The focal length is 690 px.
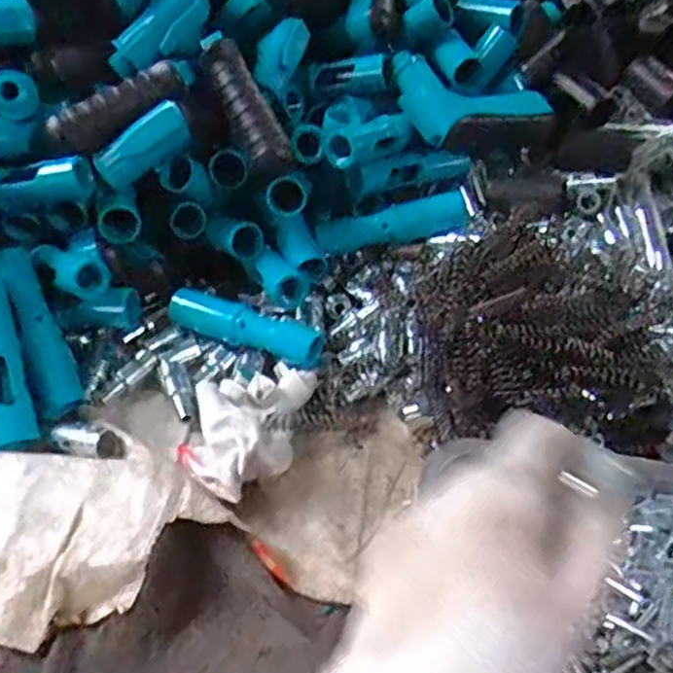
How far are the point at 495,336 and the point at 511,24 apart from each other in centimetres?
30.9

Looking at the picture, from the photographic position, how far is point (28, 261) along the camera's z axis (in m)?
0.492

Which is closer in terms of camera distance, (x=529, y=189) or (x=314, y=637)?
(x=314, y=637)

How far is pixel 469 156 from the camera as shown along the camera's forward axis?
587mm

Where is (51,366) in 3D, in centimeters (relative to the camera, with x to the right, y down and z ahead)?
(-19.4, 2.0, 46.5)

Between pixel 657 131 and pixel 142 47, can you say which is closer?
pixel 142 47

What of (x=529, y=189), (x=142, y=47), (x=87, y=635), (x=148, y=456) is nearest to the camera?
(x=87, y=635)

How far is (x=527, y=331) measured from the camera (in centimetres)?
44.9

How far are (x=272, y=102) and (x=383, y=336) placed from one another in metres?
0.207

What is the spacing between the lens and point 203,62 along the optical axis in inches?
20.55

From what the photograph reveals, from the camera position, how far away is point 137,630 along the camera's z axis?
0.378m

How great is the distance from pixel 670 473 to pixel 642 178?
30.4cm

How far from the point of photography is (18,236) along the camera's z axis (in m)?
0.528

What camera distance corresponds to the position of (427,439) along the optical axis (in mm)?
453

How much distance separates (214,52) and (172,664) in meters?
0.417

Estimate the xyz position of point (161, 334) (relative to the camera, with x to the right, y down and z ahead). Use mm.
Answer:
(-138, -2, 541)

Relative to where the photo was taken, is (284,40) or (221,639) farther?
(284,40)

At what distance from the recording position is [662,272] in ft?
1.812

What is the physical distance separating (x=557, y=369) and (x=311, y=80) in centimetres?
32.4

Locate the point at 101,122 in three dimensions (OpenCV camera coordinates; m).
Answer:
(-0.167, -0.153, 0.488)

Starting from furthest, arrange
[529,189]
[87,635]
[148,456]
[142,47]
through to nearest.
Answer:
[529,189], [142,47], [148,456], [87,635]

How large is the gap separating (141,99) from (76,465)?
26.1cm

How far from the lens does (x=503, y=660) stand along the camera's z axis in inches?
9.48
